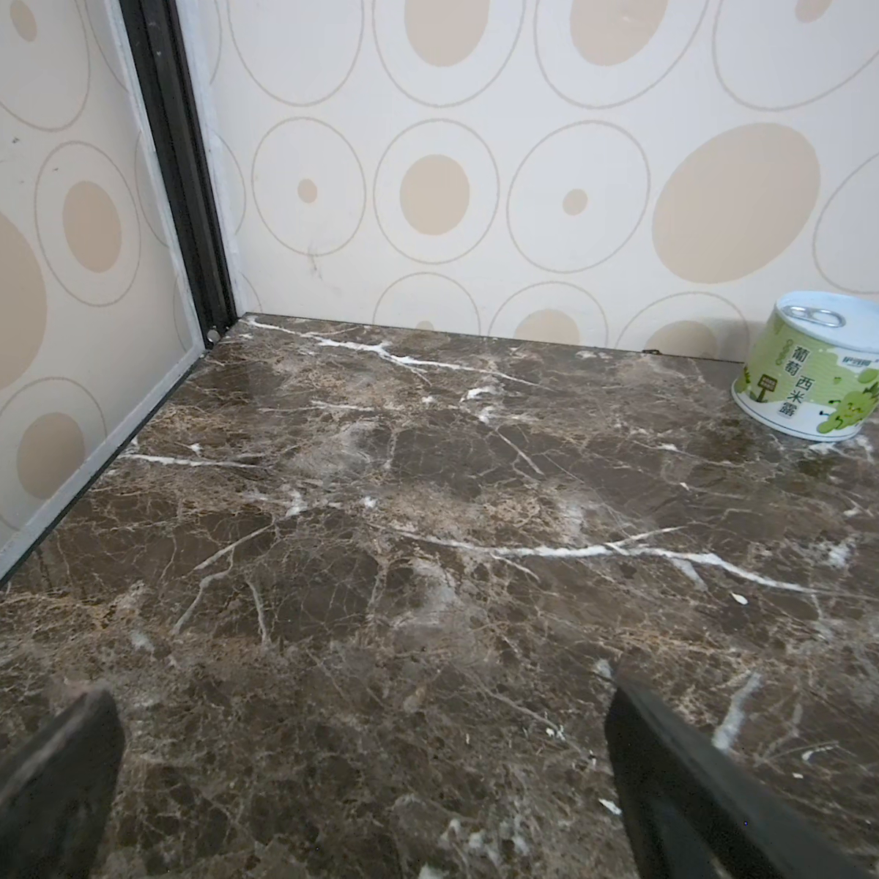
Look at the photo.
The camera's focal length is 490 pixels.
Input: Tell me the along-axis distance from the gripper's tips to the green can seen at (832, 352). Use cm.
Output: Approximately 21.7 cm.
Input: How far should you strafe to line up with the green can seen at (832, 352) in cm?
Output: Right: 28.0 cm.
